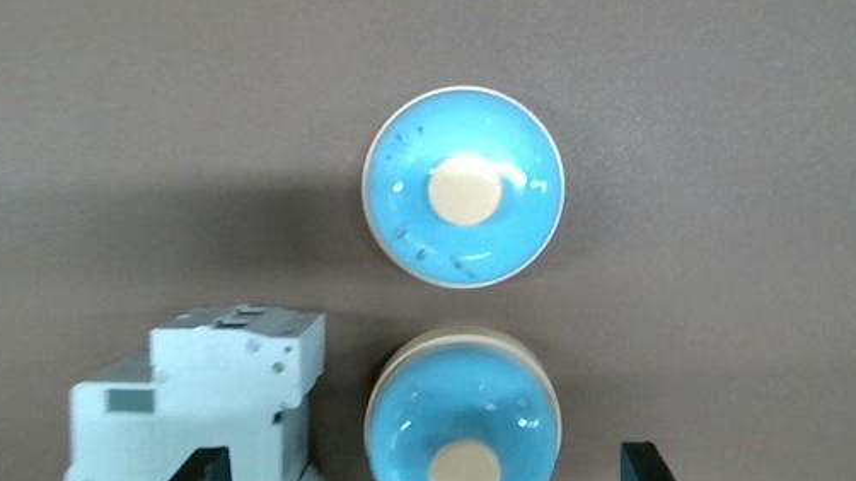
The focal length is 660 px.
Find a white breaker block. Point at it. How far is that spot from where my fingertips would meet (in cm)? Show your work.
Where the fingertips would meet: at (426, 456), depth ≈ 16.4 cm
White breaker block: at (224, 376), depth ≈ 19.0 cm
Forward = object depth − fingertip depth = 19.0 − 16.4 = 2.6 cm
Right of the fingertips ≈ -6.0 cm
Down from the fingertips ≈ -1.3 cm
Total distance = √(forward² + right² + down²) = √(2.6² + (-6.0)² + (-1.3)²) = 6.7 cm
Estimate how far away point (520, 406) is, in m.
0.195
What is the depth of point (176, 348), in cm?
19.0
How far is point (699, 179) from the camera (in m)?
0.220
